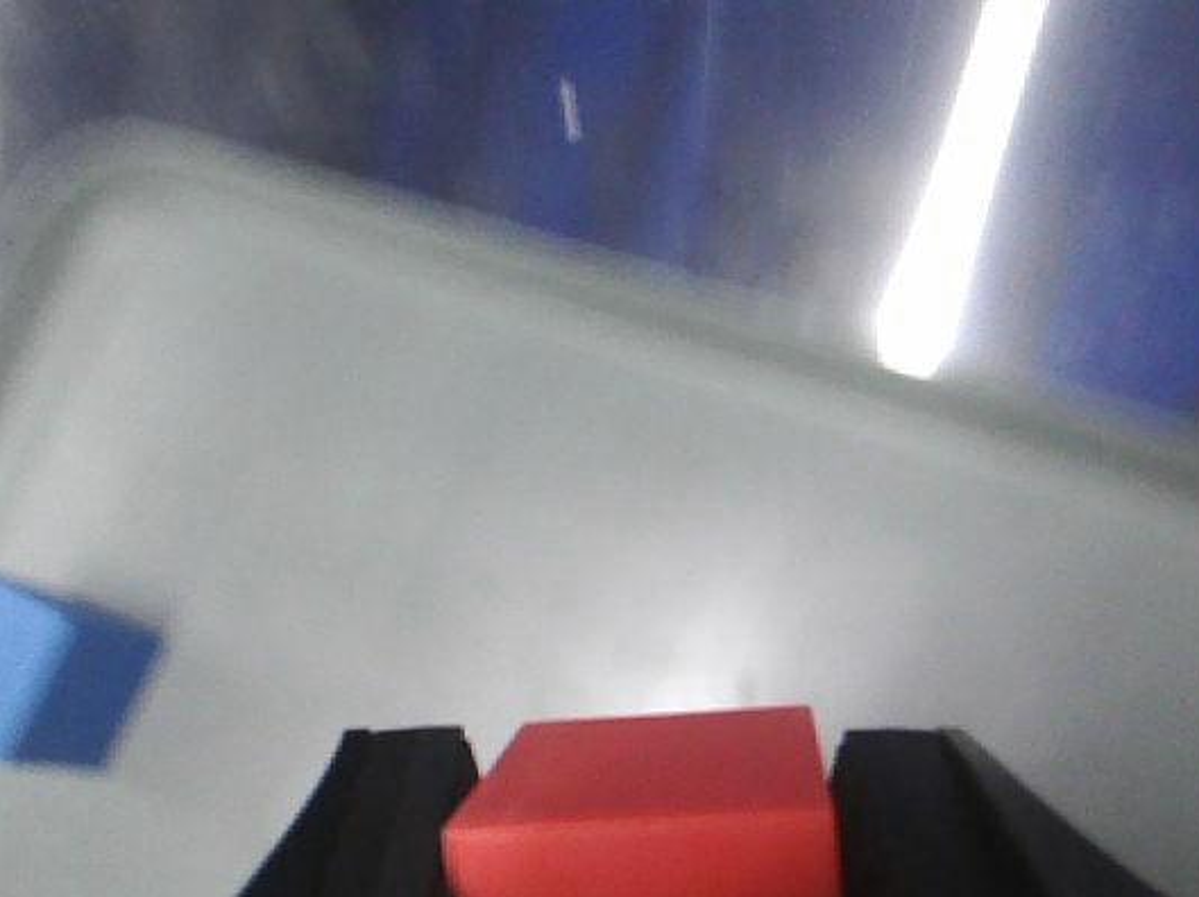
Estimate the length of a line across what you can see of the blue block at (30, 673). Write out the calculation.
Actual size ~ 3.5 cm
Edge pixels: (1, 757), (57, 599)
Apparent size = sqrt((57 - 1)**2 + (757 - 599)**2) = 168 px
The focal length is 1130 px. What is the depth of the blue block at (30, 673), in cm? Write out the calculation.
Depth = focal length * actual size / apparent size = 1130 * 3.5 / 168 = 23.5 cm
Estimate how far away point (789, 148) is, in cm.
28.7
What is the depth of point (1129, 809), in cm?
23.5
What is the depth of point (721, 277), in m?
0.278
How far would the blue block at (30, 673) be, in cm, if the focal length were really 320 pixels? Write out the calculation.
Depth = focal length * actual size / apparent size = 320 * 3.5 / 168 = 6.7 cm
